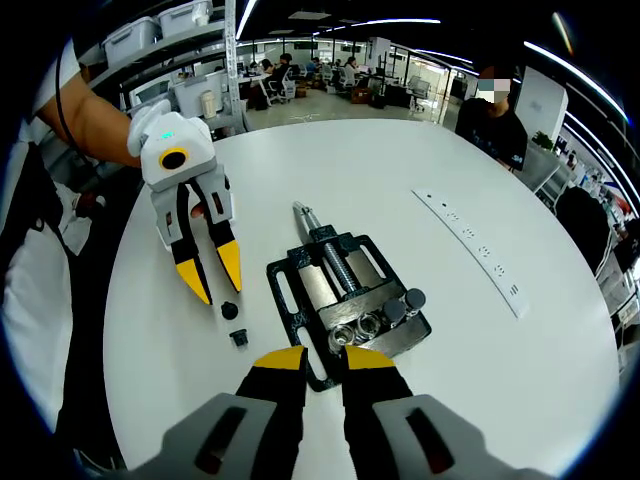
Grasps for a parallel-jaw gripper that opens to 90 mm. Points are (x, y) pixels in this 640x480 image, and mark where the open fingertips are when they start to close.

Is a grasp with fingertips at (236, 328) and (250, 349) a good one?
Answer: Yes

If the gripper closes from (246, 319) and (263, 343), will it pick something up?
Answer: No

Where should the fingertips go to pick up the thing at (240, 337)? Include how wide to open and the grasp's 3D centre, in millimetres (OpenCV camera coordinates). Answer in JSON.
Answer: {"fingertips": [[227, 345], [257, 330]], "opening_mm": 37, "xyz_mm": [-81, 91, 190]}

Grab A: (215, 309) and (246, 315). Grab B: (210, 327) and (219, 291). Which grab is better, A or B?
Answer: A

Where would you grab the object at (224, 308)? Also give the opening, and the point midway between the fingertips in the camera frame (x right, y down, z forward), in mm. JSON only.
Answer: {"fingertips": [[216, 309], [245, 313]], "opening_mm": 37, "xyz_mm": [-100, 69, 207]}

